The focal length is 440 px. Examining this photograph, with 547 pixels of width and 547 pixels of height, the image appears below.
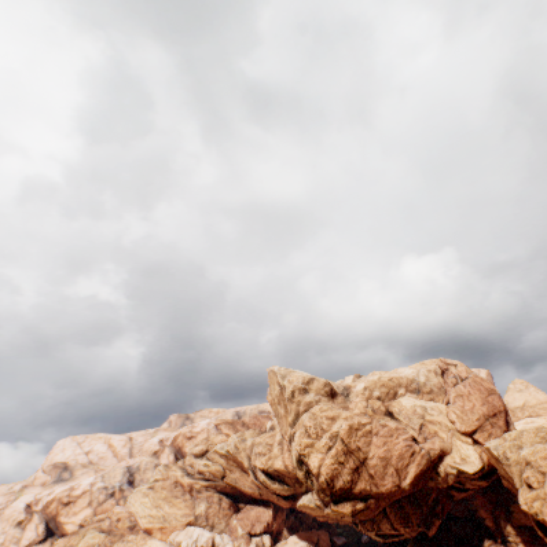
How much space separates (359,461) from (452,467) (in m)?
17.4

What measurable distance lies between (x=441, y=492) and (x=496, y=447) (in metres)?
15.1

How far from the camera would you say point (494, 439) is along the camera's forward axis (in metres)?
71.3

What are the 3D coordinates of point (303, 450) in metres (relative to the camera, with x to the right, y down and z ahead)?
(5.25, 30.23, 70.29)

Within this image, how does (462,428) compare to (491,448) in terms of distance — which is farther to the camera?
(462,428)

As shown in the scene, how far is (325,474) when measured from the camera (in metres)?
66.7

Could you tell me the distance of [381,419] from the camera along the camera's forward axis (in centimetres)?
7411

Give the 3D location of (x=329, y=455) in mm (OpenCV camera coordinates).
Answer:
(9262, 30303, 67741)

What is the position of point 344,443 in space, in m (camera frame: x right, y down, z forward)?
(11.73, 28.42, 67.84)

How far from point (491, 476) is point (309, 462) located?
111 feet

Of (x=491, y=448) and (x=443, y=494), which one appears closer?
(x=491, y=448)

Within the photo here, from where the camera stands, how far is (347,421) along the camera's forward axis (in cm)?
7247

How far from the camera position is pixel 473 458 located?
230ft

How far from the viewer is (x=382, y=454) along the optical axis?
6647 centimetres

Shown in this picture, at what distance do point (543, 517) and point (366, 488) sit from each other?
87.9 feet

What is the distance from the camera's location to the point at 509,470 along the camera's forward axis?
190 ft

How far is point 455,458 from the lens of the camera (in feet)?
230

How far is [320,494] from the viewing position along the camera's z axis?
69.9m

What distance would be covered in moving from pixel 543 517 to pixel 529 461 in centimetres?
790

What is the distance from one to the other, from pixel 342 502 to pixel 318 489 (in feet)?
15.1
